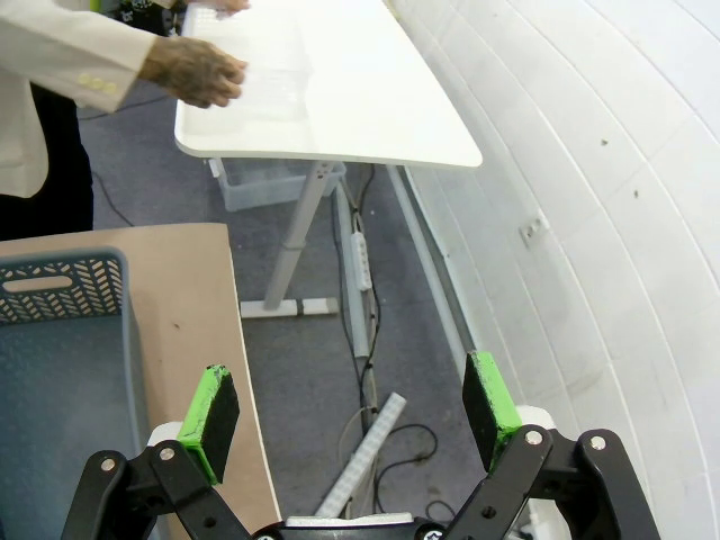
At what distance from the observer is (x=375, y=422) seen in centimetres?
133.6

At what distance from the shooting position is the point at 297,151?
2.087 ft

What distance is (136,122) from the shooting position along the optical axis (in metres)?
1.689

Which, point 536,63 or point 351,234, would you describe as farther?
point 351,234

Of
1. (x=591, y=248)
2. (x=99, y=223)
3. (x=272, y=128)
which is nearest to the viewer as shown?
(x=272, y=128)

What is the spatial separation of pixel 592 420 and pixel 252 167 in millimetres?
1613

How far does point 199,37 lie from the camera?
0.739 m

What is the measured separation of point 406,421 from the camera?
1412 millimetres

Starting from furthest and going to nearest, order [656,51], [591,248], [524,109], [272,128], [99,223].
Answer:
[99,223] > [524,109] > [591,248] > [656,51] > [272,128]

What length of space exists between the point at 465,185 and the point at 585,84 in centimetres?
66.9

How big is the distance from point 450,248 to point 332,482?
41.26 inches

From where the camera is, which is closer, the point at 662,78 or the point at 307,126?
the point at 307,126

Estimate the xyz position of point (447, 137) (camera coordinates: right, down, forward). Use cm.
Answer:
(17.7, -28.5, 78.0)

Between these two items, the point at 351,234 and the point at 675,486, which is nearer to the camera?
the point at 675,486

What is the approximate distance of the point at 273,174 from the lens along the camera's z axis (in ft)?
5.524

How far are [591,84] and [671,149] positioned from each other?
0.324 m

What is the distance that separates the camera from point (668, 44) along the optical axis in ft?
2.303

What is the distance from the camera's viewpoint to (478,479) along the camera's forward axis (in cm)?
137.0

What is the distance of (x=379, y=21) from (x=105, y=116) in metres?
1.471

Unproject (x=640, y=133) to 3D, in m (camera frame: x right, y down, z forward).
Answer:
(0.749, -0.389, 0.858)

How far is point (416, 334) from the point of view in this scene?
1608 millimetres

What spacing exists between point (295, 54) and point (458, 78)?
3.191ft

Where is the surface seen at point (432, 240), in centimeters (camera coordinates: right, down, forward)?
(32.7, -17.5, 181.3)
